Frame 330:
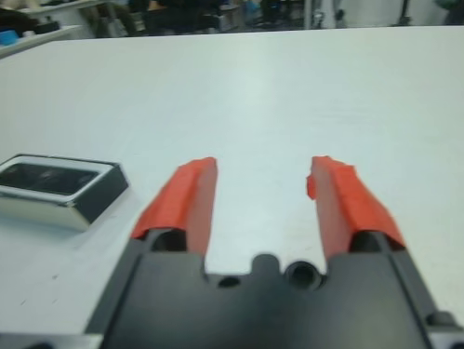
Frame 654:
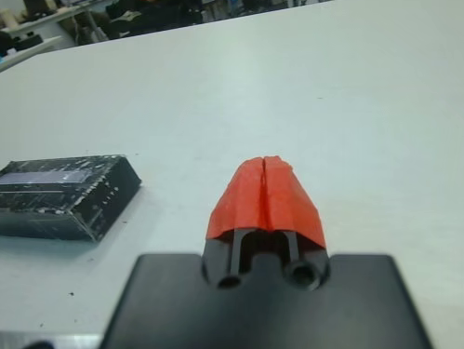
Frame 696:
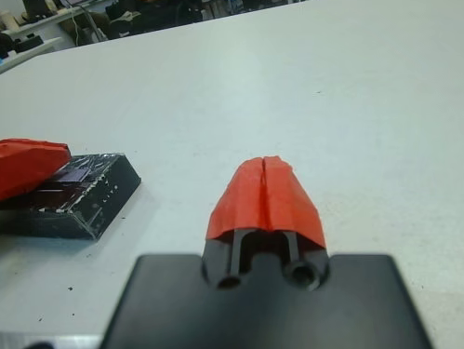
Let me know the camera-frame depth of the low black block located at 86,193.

170 millimeters

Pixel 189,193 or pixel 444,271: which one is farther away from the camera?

pixel 189,193

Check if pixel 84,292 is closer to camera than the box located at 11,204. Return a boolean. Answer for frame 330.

true

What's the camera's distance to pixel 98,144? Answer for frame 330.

289 millimeters

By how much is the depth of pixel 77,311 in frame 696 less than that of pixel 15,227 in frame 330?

67 millimeters

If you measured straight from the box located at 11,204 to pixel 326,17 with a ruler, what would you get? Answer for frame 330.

2779 millimeters

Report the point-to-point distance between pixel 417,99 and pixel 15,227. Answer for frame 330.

365 millimeters

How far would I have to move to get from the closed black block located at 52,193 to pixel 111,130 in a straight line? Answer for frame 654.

133 millimeters

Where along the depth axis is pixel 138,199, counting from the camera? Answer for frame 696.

194 millimeters

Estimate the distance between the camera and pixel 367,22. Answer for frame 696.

368 millimeters

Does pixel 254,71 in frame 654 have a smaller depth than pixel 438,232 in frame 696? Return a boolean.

false

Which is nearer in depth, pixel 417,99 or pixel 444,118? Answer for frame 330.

pixel 444,118

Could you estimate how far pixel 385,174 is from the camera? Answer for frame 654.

151 millimeters

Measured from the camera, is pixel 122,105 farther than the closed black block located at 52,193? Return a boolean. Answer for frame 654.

true

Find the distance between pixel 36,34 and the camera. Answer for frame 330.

1012 millimeters

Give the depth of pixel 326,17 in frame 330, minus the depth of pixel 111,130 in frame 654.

2111 millimeters

